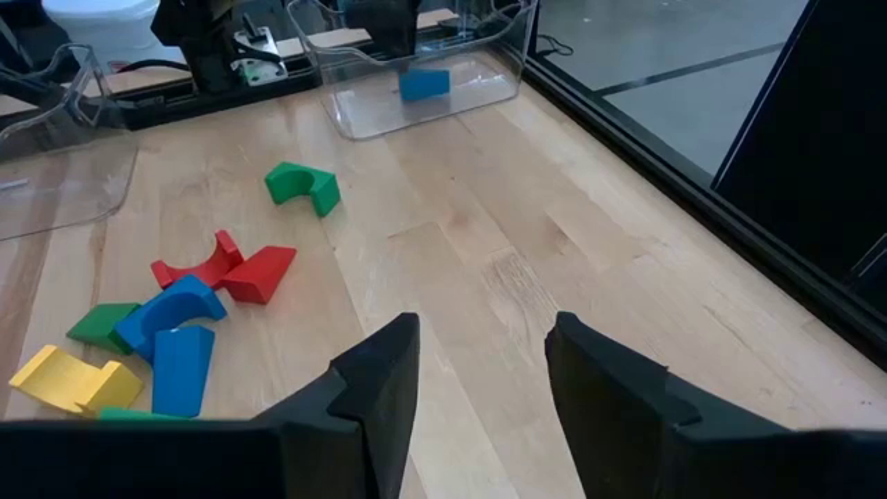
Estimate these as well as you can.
To be horizontally centred in the wrist-camera photo, does the blue block @ 186,302 need to move right or left?
right
Does steering the gripper right carry it away from the green block @ 294,180? Yes or no?
yes
Quick check: if the gripper pushes 50 cm straight ahead, do the fingertips go beyond the green block @ 294,180? Yes or no?
yes
For reaching the blue block @ 186,302, does the green block @ 294,180 go up or down in the picture?
down
Moving 10 cm along the pointing direction, do the gripper's fingertips overshoot the blue block @ 186,302? Yes or no?
no
